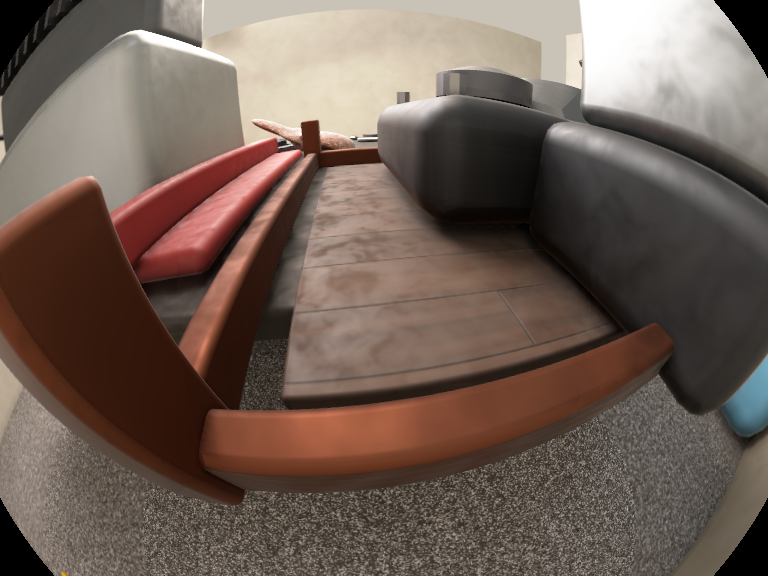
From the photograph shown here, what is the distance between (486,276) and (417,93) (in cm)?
368.3

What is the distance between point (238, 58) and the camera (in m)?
2.142

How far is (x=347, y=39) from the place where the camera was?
2283 mm

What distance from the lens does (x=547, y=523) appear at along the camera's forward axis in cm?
51.2

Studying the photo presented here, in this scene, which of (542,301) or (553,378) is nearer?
(553,378)

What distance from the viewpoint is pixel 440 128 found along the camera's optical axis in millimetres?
279

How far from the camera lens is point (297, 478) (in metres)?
0.091

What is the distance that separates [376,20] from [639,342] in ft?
13.249

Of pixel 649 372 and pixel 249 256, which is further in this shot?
pixel 249 256

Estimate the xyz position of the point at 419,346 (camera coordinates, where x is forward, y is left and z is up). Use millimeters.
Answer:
(208, -29, -47)

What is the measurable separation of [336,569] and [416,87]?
4291 mm

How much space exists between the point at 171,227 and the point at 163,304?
18.7cm

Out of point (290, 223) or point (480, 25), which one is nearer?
point (290, 223)

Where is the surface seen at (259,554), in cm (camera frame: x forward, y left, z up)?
(46.4, 40.1, -85.8)

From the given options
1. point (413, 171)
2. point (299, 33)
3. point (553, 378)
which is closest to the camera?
point (553, 378)

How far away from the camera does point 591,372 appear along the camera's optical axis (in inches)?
4.56

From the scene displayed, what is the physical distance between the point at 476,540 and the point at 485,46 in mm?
4785

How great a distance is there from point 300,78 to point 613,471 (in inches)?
174.34

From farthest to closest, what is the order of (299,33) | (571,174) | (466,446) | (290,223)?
(299,33), (290,223), (571,174), (466,446)

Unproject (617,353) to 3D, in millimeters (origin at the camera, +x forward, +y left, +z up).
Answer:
(123, -155, -44)

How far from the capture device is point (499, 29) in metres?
2.234

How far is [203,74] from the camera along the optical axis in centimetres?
45.2

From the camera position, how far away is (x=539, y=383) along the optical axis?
0.381 feet
